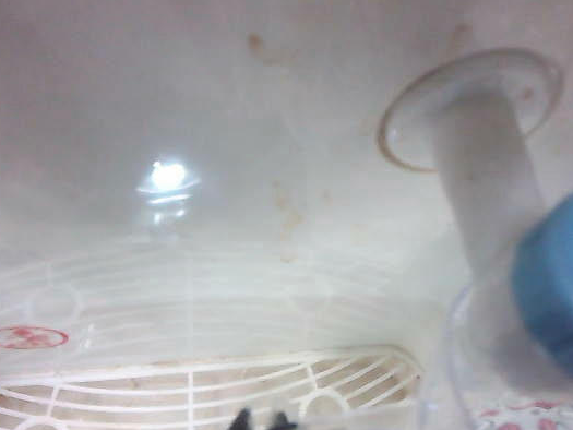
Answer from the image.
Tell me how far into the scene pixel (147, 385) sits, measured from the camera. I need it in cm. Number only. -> 22.5
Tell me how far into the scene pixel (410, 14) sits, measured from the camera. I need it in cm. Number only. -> 7.3
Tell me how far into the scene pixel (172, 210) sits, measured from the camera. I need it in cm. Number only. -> 11.2
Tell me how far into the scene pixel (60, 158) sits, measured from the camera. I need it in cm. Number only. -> 9.2
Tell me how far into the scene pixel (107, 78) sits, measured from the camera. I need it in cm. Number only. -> 7.7
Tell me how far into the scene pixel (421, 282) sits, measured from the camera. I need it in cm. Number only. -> 17.2
